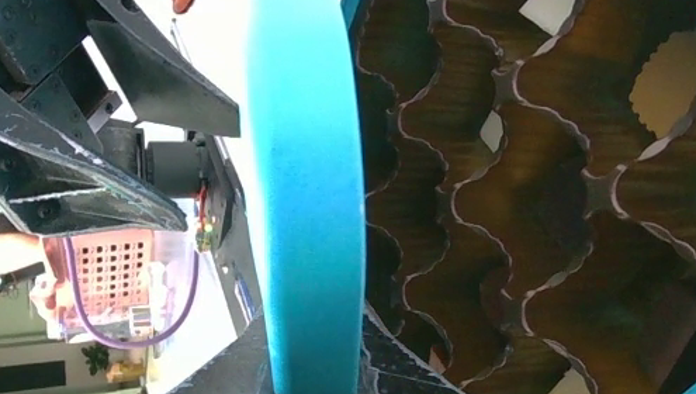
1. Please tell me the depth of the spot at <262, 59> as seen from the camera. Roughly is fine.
73 millimeters
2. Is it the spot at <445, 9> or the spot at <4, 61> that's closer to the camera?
The spot at <445, 9>
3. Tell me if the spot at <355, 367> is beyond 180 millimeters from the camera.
No
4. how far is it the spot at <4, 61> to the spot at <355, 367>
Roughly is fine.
239 millimeters
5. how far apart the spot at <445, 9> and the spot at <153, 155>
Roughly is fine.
474 millimeters
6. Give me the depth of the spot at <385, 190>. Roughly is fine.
253 millimeters
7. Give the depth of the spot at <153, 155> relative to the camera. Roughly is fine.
620 millimeters
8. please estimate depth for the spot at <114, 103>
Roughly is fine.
310 millimeters
